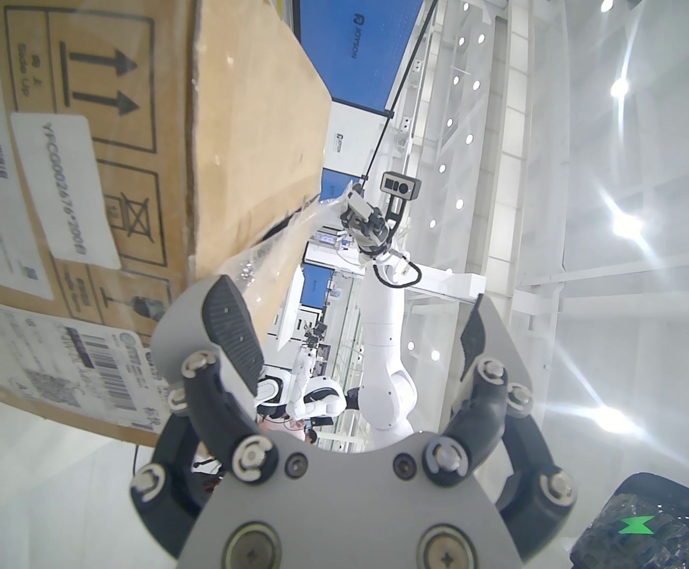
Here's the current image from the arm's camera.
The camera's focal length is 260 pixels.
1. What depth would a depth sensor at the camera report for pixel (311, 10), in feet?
6.4 ft.
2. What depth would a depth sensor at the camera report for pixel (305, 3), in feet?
6.3 ft.
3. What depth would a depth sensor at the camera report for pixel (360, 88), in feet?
8.6 ft.
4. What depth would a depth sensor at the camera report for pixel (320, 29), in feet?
6.9 ft.
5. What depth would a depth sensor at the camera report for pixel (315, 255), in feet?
24.9 ft.
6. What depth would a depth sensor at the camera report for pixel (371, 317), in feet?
1.8 ft.
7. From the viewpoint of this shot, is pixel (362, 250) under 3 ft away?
Yes.
